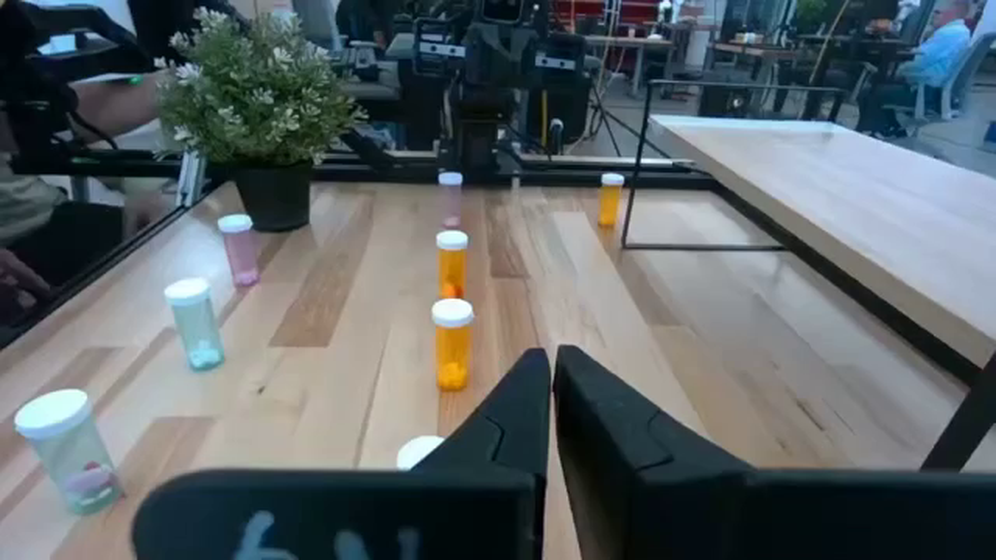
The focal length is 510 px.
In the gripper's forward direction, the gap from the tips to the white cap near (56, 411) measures 3.9 inches.
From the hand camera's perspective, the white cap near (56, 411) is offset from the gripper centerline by 3.2 inches down.
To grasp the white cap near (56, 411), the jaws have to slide left.
